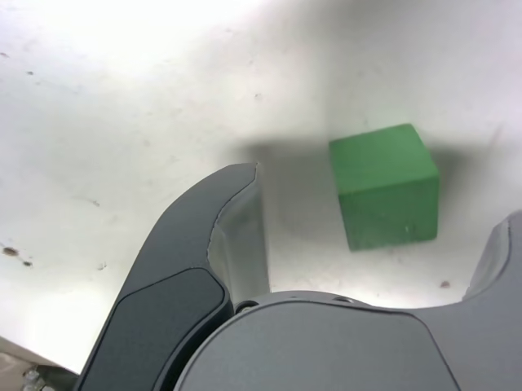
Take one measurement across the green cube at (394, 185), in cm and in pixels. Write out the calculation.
True size ≈ 3.7 cm
Edges: (338, 197), (438, 177)
Size in pixels = √((438 - 338)² + (197 - 177)²) = 102 px
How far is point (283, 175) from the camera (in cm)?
17.3
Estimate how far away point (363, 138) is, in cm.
14.8
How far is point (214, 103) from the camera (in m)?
0.148
